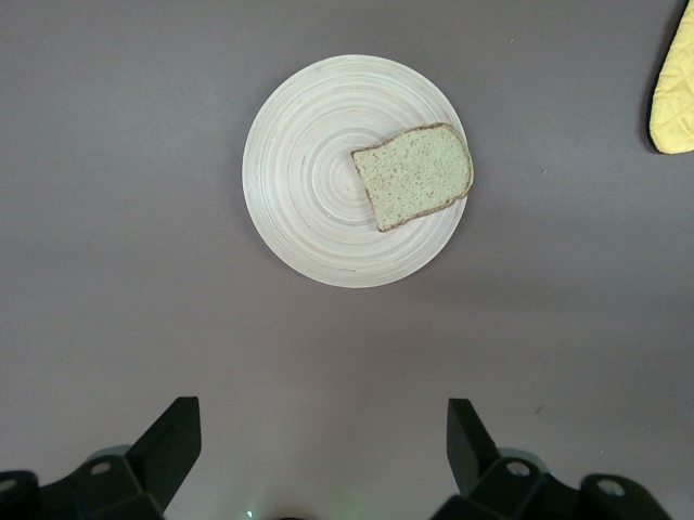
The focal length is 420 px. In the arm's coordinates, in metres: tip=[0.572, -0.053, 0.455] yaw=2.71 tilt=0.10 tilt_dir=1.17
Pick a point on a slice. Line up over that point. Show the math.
Slice: at (415, 173)
Going straight down, the gripper lands at: (342, 250)
Gap right in the image ≈ 0.100 m
Gap up in the image ≈ 0.104 m
Image right, in the arm's axes = (cos(yaw), sin(yaw)) = (cos(2.71), sin(2.71)) = (-0.908, 0.418)
Image up, in the arm's axes = (-sin(yaw), cos(yaw)) = (-0.418, -0.908)
Move = gap right * image right + gap up * image up = 0.100 * (-0.908, 0.418) + 0.104 * (-0.418, -0.908) = (-0.134, -0.053) m
Goal = tip + move = (0.572, -0.053) + (-0.134, -0.053) = (0.438, -0.106) m
Distance to move = sqrt((-0.134)^2 + (-0.053)^2) = 0.144 m
Lined up already (within 0.02 m)? 0.144 >= 0.02, so no
